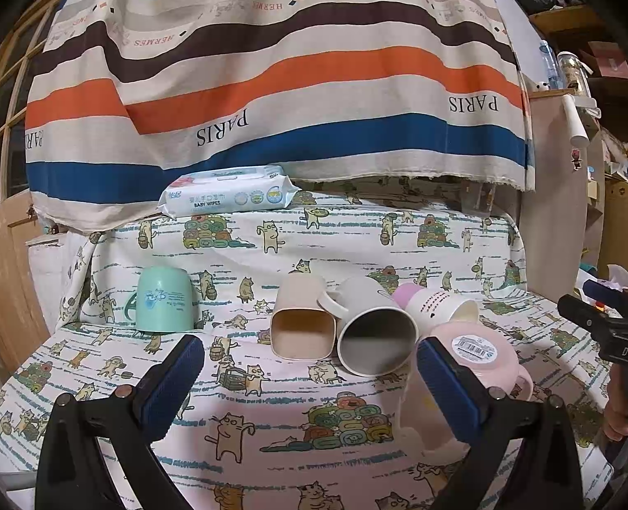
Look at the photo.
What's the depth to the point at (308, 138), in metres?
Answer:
0.412
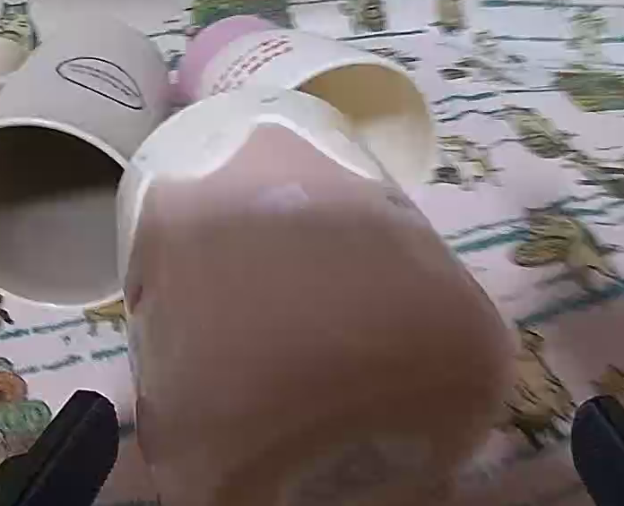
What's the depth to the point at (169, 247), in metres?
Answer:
0.112
